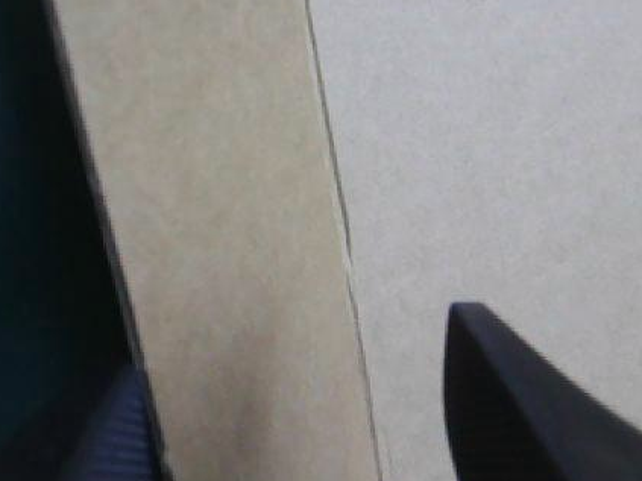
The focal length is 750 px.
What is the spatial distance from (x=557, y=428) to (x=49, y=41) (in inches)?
5.15

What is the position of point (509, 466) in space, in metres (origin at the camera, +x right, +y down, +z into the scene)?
(0.022, 0.026, 0.093)

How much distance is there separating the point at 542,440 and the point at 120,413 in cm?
4.7

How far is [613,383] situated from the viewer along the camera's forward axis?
26.7 cm

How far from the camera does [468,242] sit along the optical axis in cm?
22.6

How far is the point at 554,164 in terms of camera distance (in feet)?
0.774

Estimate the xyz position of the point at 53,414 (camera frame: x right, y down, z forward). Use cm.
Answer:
(-3.1, 2.0, 8.8)

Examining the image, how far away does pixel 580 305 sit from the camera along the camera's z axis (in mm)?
253

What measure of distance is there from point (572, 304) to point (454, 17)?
4.07 inches

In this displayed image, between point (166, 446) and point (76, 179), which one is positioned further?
point (76, 179)

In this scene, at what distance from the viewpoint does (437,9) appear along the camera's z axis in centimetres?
20.5

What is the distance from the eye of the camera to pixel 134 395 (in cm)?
9.7

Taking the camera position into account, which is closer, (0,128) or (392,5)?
(0,128)

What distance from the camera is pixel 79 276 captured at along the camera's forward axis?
0.174 m

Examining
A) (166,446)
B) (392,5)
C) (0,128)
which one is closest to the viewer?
(166,446)

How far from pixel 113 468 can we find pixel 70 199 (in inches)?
3.75

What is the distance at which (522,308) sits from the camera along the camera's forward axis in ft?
0.792

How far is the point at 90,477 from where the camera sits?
79mm

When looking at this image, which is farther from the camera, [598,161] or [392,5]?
[598,161]

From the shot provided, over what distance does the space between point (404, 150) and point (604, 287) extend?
9.4 cm

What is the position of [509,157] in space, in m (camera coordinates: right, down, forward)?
(0.057, -0.025, 0.227)

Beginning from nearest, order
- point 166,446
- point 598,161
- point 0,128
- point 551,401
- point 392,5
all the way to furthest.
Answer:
point 551,401
point 166,446
point 0,128
point 392,5
point 598,161
